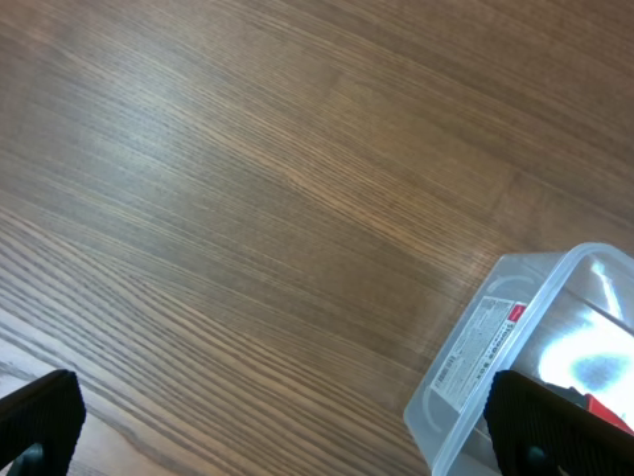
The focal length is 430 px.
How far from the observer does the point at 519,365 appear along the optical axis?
1.189ft

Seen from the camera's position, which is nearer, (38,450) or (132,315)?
(38,450)

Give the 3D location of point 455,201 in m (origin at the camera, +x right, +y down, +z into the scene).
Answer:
(0.111, -0.029, 0.356)

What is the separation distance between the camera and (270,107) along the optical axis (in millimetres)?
340

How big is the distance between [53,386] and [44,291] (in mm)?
291

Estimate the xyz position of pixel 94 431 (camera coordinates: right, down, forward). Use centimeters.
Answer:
(-17.7, 15.4, 32.7)

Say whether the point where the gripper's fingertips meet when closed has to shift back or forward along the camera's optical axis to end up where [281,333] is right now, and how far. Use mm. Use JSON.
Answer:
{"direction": "forward", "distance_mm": 247}

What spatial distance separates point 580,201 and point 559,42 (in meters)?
0.13

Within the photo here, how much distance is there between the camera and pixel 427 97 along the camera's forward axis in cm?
35.3

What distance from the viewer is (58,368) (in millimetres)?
324

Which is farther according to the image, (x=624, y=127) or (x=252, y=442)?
(x=624, y=127)

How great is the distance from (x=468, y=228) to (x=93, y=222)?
300mm

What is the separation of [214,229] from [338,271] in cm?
10.4

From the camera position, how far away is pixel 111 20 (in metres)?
0.33

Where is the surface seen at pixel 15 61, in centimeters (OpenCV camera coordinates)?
(-23.7, -13.9, 31.9)

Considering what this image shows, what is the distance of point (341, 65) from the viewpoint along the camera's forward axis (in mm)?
346

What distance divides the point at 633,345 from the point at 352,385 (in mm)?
239

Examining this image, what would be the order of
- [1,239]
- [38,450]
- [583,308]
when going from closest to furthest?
[38,450] < [1,239] < [583,308]

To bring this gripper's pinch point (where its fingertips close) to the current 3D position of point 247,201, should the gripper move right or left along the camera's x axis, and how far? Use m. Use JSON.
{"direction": "left", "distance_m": 0.048}

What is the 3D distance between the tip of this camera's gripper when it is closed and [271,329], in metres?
0.25

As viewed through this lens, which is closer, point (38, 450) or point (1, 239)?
point (38, 450)

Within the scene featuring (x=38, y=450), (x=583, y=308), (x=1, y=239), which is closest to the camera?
(x=38, y=450)

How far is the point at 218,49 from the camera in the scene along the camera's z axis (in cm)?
33.6

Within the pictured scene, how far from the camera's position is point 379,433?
0.35 m

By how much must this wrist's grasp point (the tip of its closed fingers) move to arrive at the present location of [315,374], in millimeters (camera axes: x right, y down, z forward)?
(5, 76, 250)

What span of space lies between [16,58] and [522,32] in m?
0.41

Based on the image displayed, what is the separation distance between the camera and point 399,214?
35.1 cm
